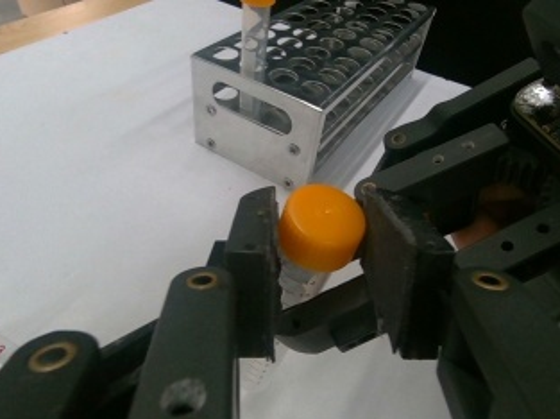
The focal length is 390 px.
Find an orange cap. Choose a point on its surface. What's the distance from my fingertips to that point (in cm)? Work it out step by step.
Where the fingertips would meet: at (315, 221), depth ≈ 11.2 cm
Orange cap: at (321, 224), depth ≈ 9.4 cm
Ahead = object depth − fingertip depth = 9.4 − 11.2 = -1.8 cm
Right of the fingertips ≈ 0.0 cm
Down from the fingertips ≈ 0.0 cm
Straight-line distance = √(ahead² + right² + down²) = √((-1.8)² + 0.0² + 0.0²) = 1.8 cm
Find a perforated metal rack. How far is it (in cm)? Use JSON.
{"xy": [346, 43], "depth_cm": 29.5}
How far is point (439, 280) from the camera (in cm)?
7.2
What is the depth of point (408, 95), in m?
0.399
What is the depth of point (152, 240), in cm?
24.3
